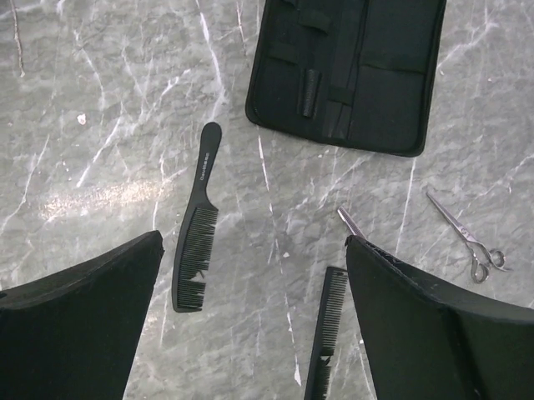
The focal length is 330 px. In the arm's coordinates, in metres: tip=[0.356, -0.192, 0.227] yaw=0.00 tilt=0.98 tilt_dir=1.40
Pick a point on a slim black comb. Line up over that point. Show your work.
Slim black comb: pixel (197, 231)
Spot straight below the gripper: (213, 232)
Error right in the image ≈ -0.017 m
Error up in the image ≈ 0.001 m
Image right, in the arm's axes = (cos(yaw), sin(yaw)) = (cos(0.00), sin(0.00)) = (1.000, 0.000)
Image up, in the arm's axes = (-sin(yaw), cos(yaw)) = (0.000, 1.000)
Move = error right * image right + error up * image up = -0.017 * (1.000, 0.000) + 0.001 * (0.000, 1.000) = (-0.017, 0.001) m
Target = tip + move = (0.356, -0.192) + (-0.017, 0.001) = (0.339, -0.191) m
Length of the move = sqrt((-0.017)^2 + 0.001^2) = 0.017 m
Lined up to begin with (within 0.02 m)? 0.017 < 0.02, so yes
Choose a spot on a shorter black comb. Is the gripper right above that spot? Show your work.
Shorter black comb: pixel (335, 285)
Spot straight below the gripper: (213, 232)
Error right in the image ≈ 0.143 m
Error up in the image ≈ -0.061 m
Image right, in the arm's axes = (cos(yaw), sin(yaw)) = (cos(0.00), sin(0.00)) = (1.000, 0.000)
Image up, in the arm's axes = (-sin(yaw), cos(yaw)) = (0.000, 1.000)
Move = error right * image right + error up * image up = 0.143 * (1.000, 0.000) + (-0.061) * (0.000, 1.000) = (0.143, -0.061) m
Target = tip + move = (0.356, -0.192) + (0.143, -0.061) = (0.499, -0.253) m
Length of the move = sqrt(0.143^2 + (-0.061)^2) = 0.155 m
Lined up (within 0.02 m)? 0.155 >= 0.02, so no
